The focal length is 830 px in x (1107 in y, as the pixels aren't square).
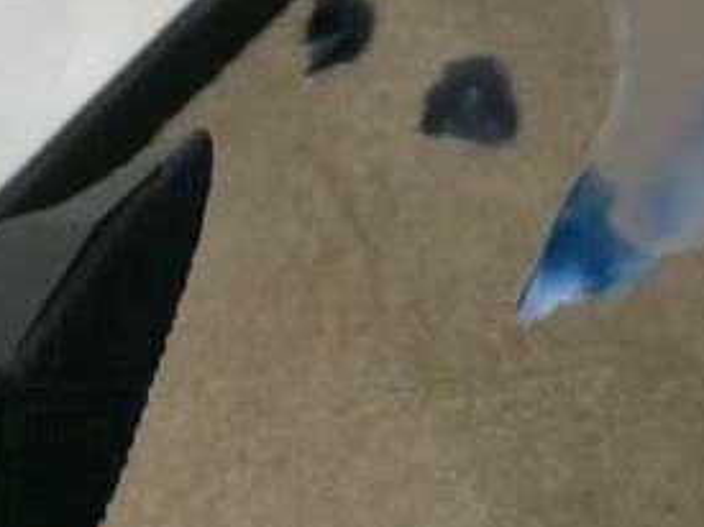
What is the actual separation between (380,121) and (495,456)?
0.585 feet

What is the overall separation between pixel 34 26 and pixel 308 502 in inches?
10.33

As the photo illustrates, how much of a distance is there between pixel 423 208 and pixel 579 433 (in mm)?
140

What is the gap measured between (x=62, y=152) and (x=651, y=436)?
394 mm

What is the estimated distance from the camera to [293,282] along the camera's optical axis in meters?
0.526

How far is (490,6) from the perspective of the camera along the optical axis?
0.525m

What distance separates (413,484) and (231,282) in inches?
6.20

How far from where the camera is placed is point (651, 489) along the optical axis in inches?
16.37

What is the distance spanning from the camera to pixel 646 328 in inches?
17.26

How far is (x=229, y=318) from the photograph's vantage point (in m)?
0.536

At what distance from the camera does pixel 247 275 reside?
21.26 inches

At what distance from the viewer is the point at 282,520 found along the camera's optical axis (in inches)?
19.20

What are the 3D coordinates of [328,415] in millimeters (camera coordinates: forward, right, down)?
(494, -11, 65)

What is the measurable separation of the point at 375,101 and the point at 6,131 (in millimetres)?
228

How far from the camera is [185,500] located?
1.687 ft

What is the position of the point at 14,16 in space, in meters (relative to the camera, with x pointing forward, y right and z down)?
(0.498, -0.191, -0.107)

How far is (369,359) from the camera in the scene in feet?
1.620

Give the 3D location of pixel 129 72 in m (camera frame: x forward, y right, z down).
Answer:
(0.558, -0.142, -0.094)
